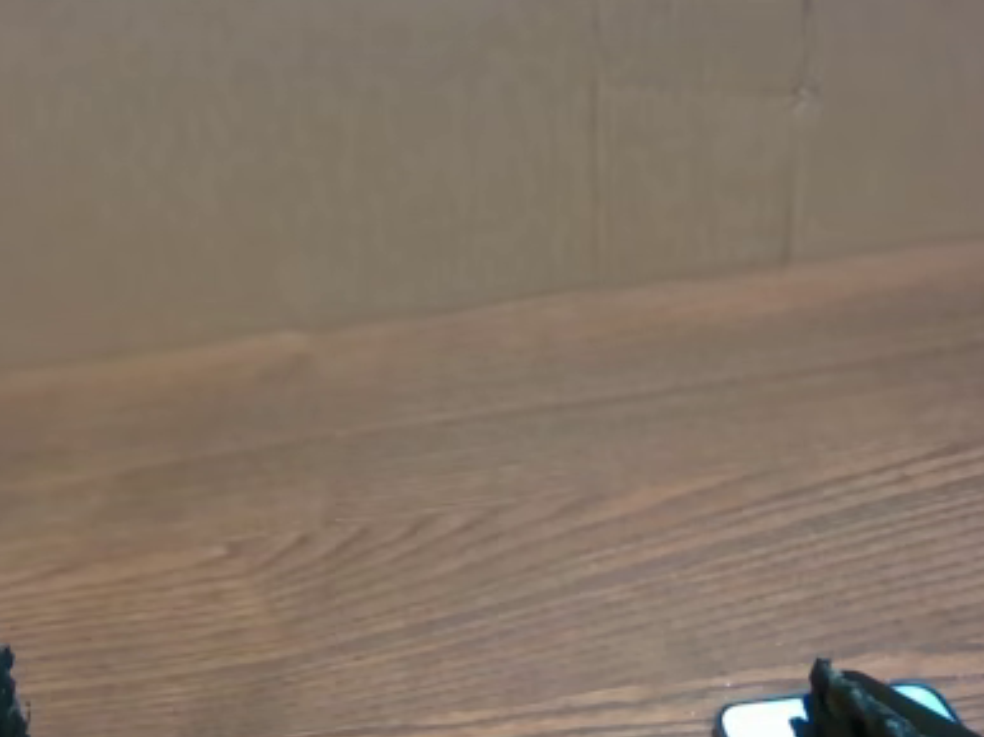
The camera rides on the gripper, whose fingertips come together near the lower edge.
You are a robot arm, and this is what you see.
fingertips—the phone distance?
1: 12.6 cm
2: 22.4 cm
3: 39.9 cm
2
